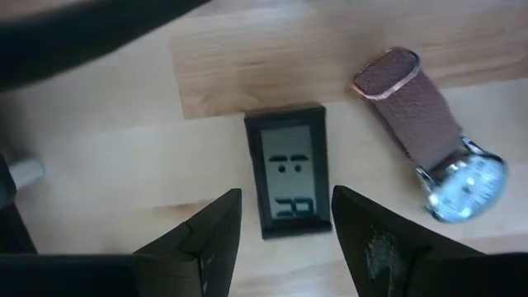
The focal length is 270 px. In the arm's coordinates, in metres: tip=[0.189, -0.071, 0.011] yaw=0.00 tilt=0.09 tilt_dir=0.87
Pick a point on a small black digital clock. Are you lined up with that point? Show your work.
Small black digital clock: at (288, 181)
Spot straight below the gripper: (285, 183)
Offset right in the image ≈ 0.001 m
Offset up in the image ≈ 0.001 m
Image right, in the arm's axes = (cos(yaw), sin(yaw)) = (cos(0.00), sin(0.00)) = (1.000, 0.000)
Image up, in the arm's axes = (-sin(yaw), cos(yaw)) = (0.000, 1.000)
Move = offset right × image right + offset up × image up = 0.001 × (1.000, 0.000) + 0.001 × (0.000, 1.000) = (0.001, 0.001) m
Target = tip + move = (0.189, -0.071) + (0.001, 0.001) = (0.190, -0.070) m
Distance to move = √(0.001² + 0.001²) = 0.001 m
Lined up (within 0.02 m)? 0.001 < 0.02, so yes
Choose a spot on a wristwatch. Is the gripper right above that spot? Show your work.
Wristwatch: at (440, 148)
Spot straight below the gripper: (285, 183)
Offset right in the image ≈ 0.067 m
Offset up in the image ≈ 0.018 m
Image right, in the arm's axes = (cos(yaw), sin(yaw)) = (cos(0.00), sin(0.00)) = (1.000, 0.000)
Image up, in the arm's axes = (-sin(yaw), cos(yaw)) = (0.000, 1.000)
Move = offset right × image right + offset up × image up = 0.067 × (1.000, 0.000) + 0.018 × (0.000, 1.000) = (0.067, 0.018) m
Target = tip + move = (0.189, -0.071) + (0.067, 0.018) = (0.256, -0.053) m
Distance to move = √(0.067² + 0.018²) = 0.069 m
Lined up (within 0.02 m)? 0.069 ≥ 0.02, so no
